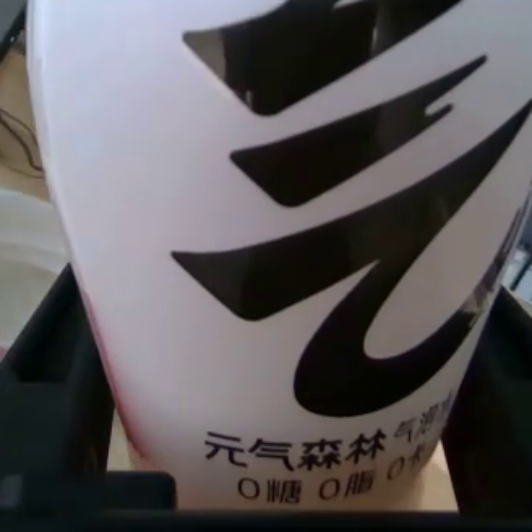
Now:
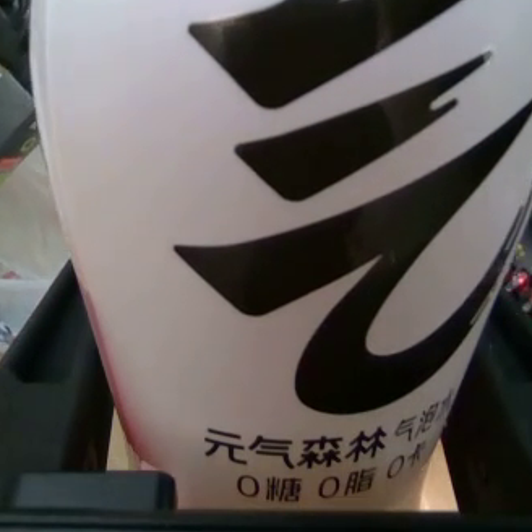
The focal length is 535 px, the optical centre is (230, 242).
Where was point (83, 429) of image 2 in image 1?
on the gripper
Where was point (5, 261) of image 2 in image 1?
out of view
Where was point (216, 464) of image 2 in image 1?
moved
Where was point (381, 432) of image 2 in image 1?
on the gripper
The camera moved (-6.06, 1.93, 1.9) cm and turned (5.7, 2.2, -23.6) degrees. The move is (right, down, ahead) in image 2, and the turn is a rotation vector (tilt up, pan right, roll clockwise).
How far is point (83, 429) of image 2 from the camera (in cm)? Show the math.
Same point in image 1: it moves with the camera, so can't triangulate
Depth ≈ 7.7 cm
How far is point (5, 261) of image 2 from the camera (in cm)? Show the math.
Same point in image 1: out of view, so can't triangulate
Depth ≈ 36.9 cm
